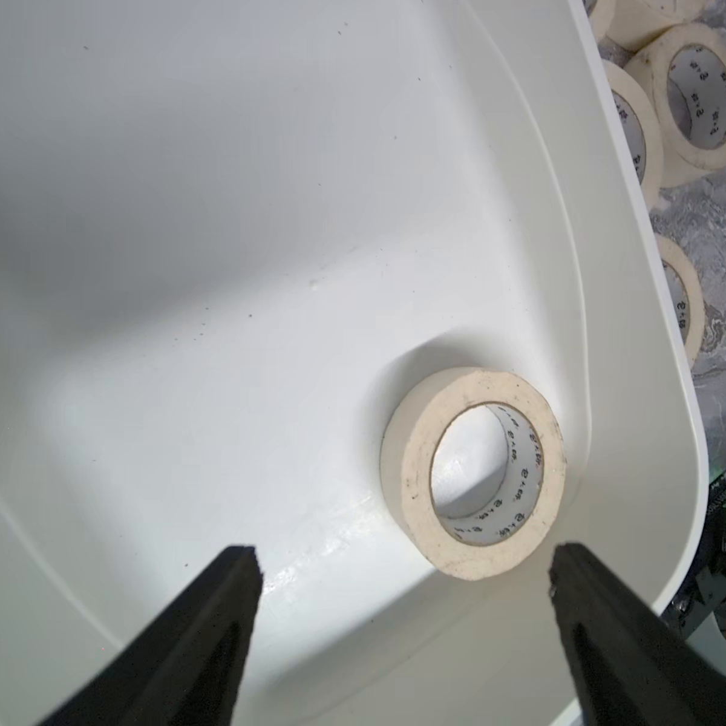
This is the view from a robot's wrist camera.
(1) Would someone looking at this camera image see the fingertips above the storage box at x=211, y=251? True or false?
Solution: False.
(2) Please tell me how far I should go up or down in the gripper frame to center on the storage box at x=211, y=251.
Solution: 0.028 metres up.
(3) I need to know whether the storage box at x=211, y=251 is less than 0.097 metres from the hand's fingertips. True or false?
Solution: False.
